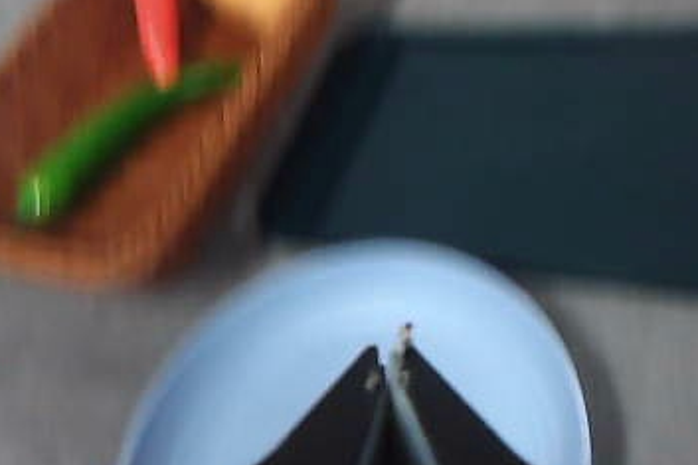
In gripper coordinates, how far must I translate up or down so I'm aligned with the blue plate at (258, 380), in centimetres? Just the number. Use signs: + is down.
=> +16.1
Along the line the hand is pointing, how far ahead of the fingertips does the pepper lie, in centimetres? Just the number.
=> 38.7
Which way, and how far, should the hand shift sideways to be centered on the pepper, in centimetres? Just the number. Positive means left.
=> +15.6
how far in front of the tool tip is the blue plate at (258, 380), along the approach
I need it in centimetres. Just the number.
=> 25.7
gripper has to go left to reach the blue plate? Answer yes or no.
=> Yes
